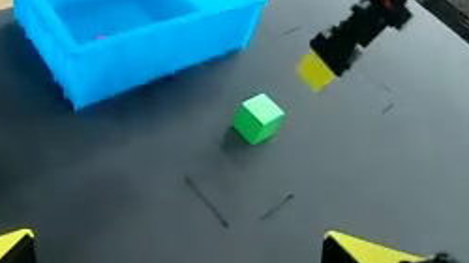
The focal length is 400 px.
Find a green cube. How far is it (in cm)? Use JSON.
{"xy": [257, 121], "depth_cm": 33.3}
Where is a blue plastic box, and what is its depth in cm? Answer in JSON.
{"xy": [119, 14], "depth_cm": 44.7}
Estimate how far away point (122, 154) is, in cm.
31.3
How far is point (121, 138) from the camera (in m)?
0.325
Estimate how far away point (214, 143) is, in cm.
33.9
